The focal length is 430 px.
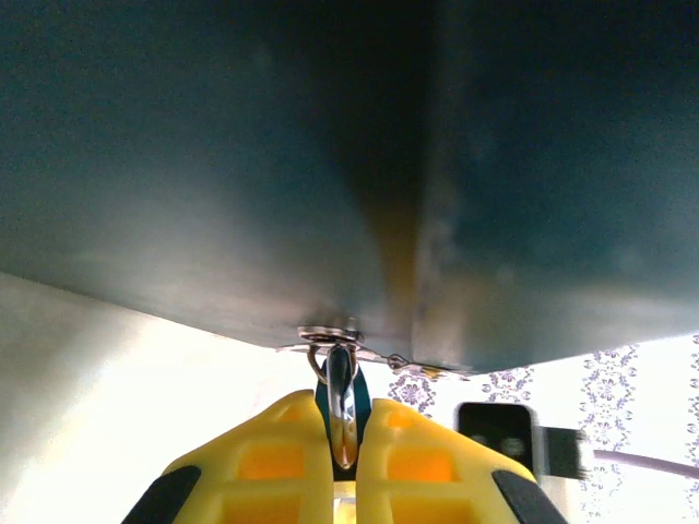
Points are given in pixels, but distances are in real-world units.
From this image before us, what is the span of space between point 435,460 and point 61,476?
0.076 metres

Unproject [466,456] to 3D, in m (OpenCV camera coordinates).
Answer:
(0.020, 0.030, 0.068)

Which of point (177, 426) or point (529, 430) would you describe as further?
point (529, 430)

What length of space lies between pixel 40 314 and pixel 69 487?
4.0cm

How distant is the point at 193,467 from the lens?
0.209ft

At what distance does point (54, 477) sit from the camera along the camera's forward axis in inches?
3.36

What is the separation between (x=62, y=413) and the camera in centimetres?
8.5

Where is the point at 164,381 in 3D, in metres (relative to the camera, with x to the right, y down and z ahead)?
(-0.050, 0.032, 0.119)

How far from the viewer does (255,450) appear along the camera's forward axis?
0.234ft

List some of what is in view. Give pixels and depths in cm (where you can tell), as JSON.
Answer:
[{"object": "silvery clasp", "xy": [328, 333]}, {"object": "shackle", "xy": [341, 415], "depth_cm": 7.8}]

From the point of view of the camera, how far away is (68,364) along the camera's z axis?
84 mm

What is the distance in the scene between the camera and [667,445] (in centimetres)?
57.7

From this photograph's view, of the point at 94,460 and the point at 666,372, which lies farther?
the point at 666,372

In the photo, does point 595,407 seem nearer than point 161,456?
No

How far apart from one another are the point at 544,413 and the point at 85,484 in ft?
2.098

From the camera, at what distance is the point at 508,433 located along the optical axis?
0.708ft

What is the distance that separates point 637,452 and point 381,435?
2.245ft

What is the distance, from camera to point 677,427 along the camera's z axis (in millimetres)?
579
